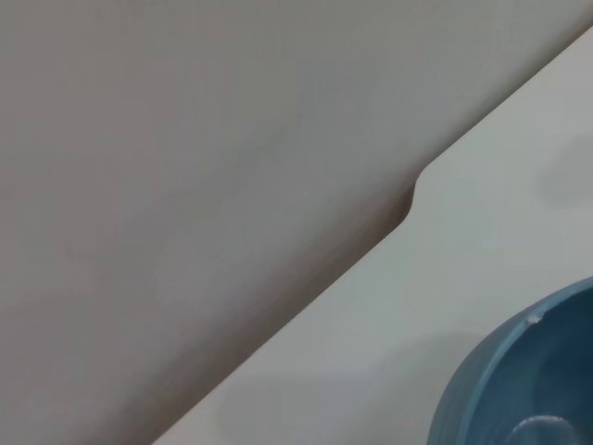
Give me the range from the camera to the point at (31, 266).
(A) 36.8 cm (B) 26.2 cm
B
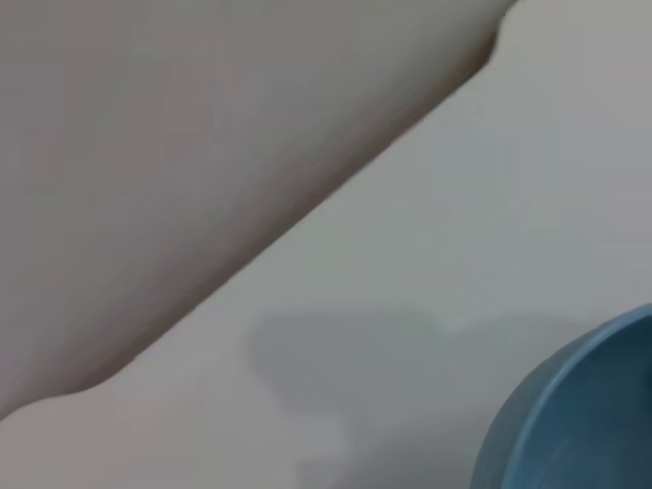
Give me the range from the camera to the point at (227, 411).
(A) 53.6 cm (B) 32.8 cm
B
